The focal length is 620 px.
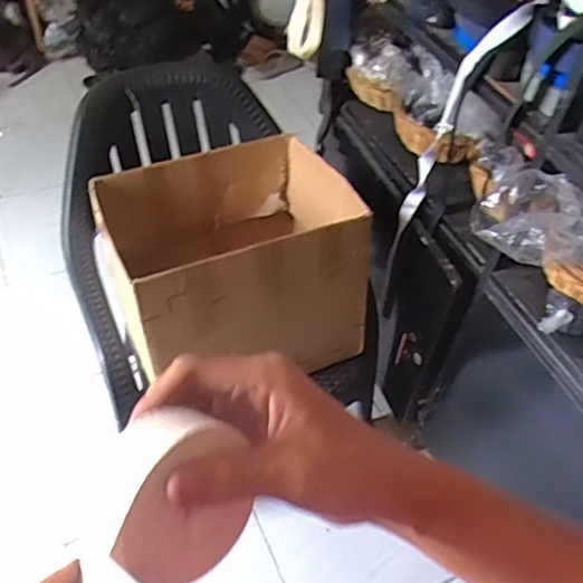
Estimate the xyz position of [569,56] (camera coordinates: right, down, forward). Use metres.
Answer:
(0.339, -0.287, 0.760)

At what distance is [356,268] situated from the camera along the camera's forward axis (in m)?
1.104

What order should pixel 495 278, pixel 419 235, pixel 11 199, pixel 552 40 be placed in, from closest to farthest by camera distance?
pixel 552 40, pixel 495 278, pixel 419 235, pixel 11 199

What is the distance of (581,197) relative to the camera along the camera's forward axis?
0.786 m

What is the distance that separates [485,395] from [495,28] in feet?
2.258

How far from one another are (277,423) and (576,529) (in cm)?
18.0

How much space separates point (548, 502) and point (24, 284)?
1391 millimetres

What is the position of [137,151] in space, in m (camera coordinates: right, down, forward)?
(-0.318, -0.290, 1.289)

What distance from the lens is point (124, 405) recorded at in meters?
1.123

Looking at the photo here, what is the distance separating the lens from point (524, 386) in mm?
1143

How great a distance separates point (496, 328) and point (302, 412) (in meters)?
0.867

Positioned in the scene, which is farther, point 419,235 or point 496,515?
point 419,235

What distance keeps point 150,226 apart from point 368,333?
0.485 m

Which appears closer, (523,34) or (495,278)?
(523,34)

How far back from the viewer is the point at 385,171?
3.862ft

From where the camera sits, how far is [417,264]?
1136mm

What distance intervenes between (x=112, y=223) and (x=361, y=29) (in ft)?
1.883

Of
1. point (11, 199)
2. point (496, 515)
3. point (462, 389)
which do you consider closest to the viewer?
point (496, 515)

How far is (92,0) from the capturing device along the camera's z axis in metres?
2.202

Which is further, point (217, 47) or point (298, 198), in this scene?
point (217, 47)

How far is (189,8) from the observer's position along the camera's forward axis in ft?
7.290

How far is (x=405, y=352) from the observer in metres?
1.265

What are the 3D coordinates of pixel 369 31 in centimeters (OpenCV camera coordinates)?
(13.8, -46.2, 110.8)
